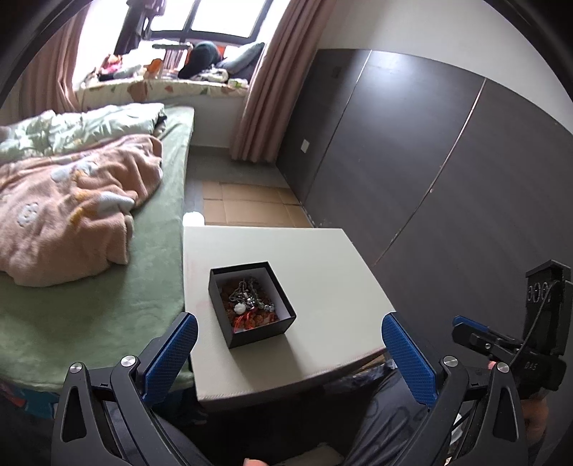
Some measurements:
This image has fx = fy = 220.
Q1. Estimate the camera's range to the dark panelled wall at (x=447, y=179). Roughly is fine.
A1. 61 centimetres

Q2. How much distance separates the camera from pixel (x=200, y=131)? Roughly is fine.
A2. 153 centimetres

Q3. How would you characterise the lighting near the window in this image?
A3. Very bright and overexposed.

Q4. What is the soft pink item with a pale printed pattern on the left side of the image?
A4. It is a crumpled pink blanket.

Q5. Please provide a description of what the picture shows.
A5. The picture shows a room seen through a wide-angle camera, with a two-jawed gripper in front of a pale table holding an open dark container of small items, beside a bed and tall dark panels.

